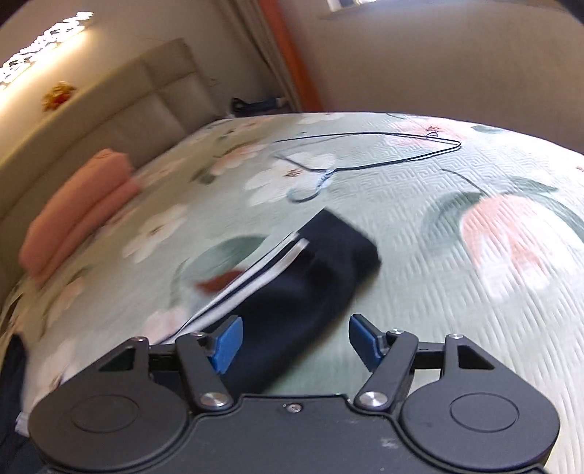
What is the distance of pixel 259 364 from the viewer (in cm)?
20.7

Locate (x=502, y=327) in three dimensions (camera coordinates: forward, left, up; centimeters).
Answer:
(16.6, -16.5, -5.8)

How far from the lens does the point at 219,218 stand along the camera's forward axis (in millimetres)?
450

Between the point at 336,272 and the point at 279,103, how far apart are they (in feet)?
5.09

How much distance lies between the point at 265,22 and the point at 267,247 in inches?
61.43

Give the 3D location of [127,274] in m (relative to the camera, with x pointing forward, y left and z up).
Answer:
(0.438, 0.315, -0.035)

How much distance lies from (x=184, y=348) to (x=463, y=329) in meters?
0.20

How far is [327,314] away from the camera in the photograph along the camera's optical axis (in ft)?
0.74

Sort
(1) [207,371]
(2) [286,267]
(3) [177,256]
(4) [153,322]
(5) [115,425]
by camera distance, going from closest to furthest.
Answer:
(5) [115,425] < (1) [207,371] < (2) [286,267] < (4) [153,322] < (3) [177,256]

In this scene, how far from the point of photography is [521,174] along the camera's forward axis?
0.27 metres

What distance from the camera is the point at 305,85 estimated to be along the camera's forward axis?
1429 millimetres

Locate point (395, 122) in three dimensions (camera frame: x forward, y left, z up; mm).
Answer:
(520, -218, 293)

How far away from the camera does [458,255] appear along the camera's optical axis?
23.2 cm

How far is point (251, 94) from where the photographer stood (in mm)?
1669

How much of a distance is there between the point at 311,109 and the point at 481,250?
157.5cm

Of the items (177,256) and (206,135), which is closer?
(177,256)

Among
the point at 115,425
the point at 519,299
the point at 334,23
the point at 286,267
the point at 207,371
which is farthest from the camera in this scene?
the point at 334,23

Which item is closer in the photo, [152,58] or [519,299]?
[519,299]

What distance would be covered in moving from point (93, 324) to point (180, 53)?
1.57 meters

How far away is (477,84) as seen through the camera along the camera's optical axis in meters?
0.80

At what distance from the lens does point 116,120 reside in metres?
1.09

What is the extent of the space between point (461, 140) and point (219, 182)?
50.9cm

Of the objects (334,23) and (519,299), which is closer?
(519,299)
